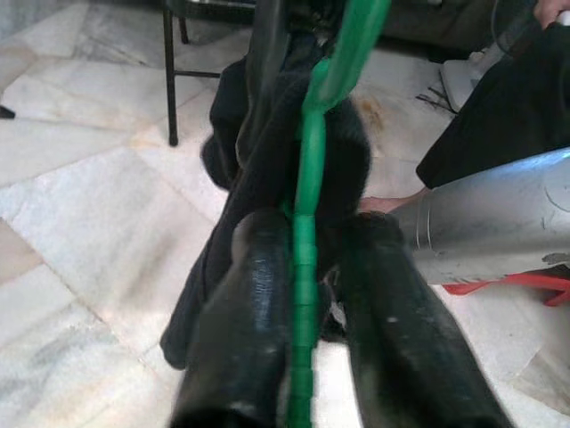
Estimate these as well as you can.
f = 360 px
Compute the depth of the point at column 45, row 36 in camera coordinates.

around 101.2 cm

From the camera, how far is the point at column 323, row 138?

around 8.8 cm

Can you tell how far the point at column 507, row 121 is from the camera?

around 54.9 cm

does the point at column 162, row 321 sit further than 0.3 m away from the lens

yes

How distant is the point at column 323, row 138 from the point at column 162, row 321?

around 72.7 cm

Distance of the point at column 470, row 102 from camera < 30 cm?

no

